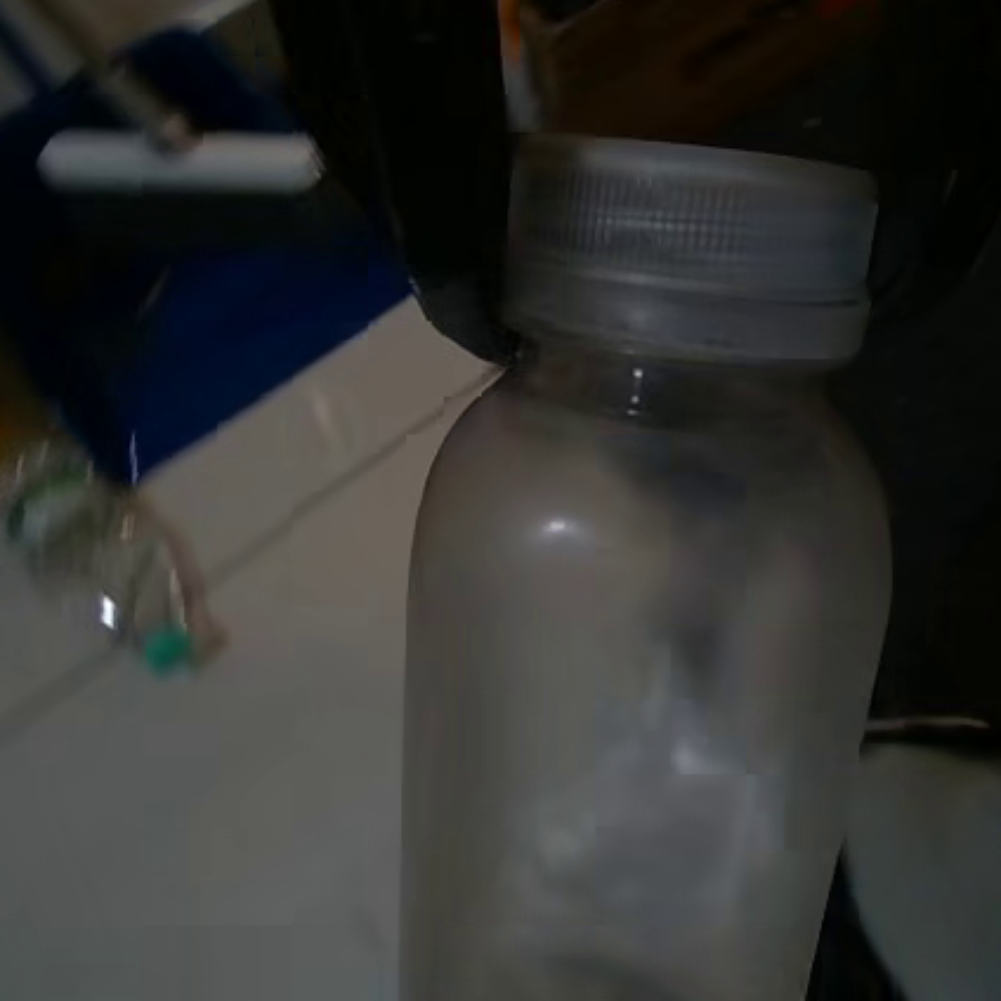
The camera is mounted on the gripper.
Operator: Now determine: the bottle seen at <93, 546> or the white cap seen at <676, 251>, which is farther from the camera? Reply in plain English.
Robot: Looks like the bottle.
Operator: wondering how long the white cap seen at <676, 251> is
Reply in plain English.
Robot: close to 0.032 metres
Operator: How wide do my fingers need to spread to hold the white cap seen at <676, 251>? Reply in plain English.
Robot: 0.018 metres
